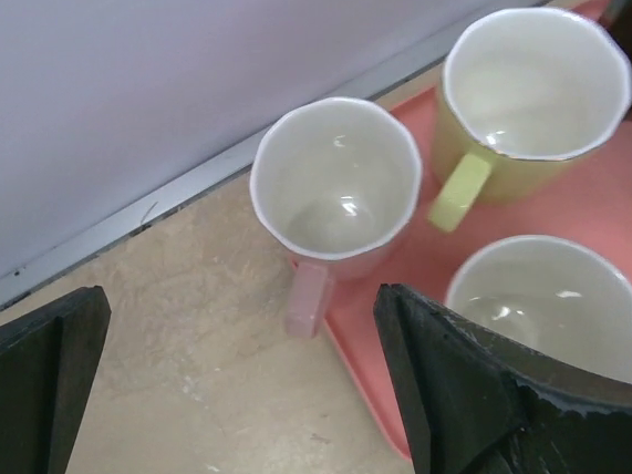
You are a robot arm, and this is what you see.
Which side edge of the image, right or left, would the cup reach first if pushed sideways along the shortest route out? right
A hand reaching in from which edge of the photo is more likely to knock the cup, right or left? right
